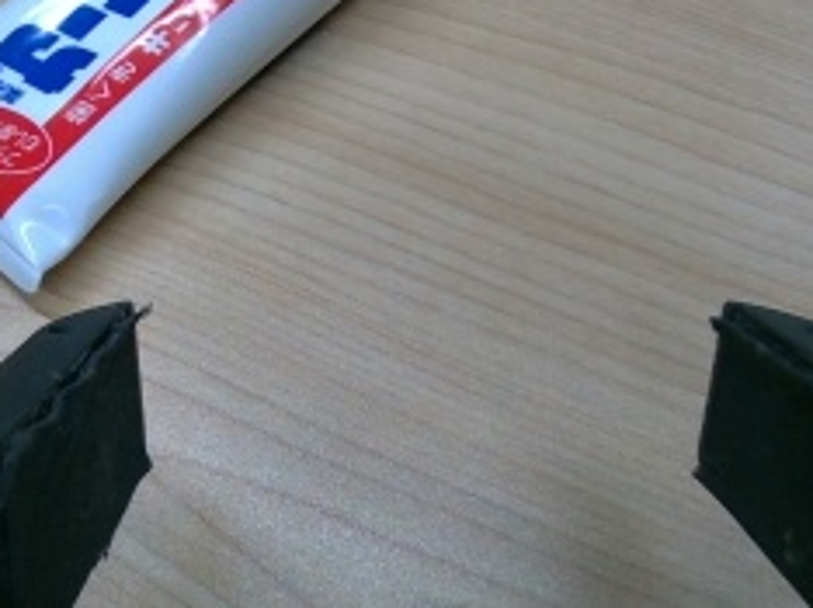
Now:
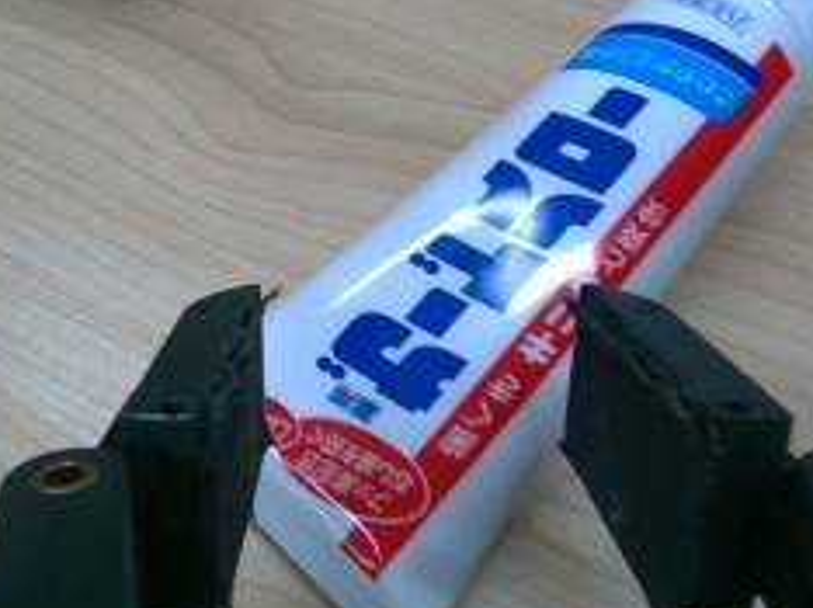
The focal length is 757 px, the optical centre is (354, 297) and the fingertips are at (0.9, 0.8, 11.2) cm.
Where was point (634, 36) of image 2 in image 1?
out of view
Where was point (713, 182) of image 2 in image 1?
out of view
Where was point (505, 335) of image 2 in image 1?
[129, 34]
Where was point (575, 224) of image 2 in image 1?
out of view
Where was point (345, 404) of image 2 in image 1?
out of view
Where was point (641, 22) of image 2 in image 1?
out of view
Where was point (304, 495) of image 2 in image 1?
out of view
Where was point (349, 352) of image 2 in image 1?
[6, 55]
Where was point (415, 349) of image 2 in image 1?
[59, 49]
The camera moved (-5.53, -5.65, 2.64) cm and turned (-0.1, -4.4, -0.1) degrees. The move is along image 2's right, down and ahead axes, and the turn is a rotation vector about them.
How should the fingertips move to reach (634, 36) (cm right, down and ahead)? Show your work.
Match in image 1: out of view, so can't triangulate
Depth: about 13.8 cm
Right of the camera = (x - centre x) * depth / focal length = (634 - 354) * 13.8 / 757 = 5.1 cm
Down from the camera = (y - centre y) * depth / focal length = (36 - 297) * 13.8 / 757 = -4.8 cm
Offset = (right, down, depth) - fingertips = (5.1, -4.8, 13.8) - (0.9, 0.8, 11.2) = (4.2, -5.6, 2.6) cm
If I closed now, would that point be between the fingertips? no
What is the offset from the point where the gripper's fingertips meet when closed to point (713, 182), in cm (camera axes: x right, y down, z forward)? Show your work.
Match in image 1: out of view, so can't triangulate
Depth: about 13.0 cm
Right of the camera = (x - centre x) * depth / focal length = (713 - 354) * 13.0 / 757 = 6.2 cm
Down from the camera = (y - centre y) * depth / focal length = (182 - 297) * 13.0 / 757 = -2.0 cm
Offset = (right, down, depth) - fingertips = (6.2, -2.0, 13.0) - (0.9, 0.8, 11.2) = (5.3, -2.8, 1.8) cm
If I closed now, would that point be between the fingertips? no
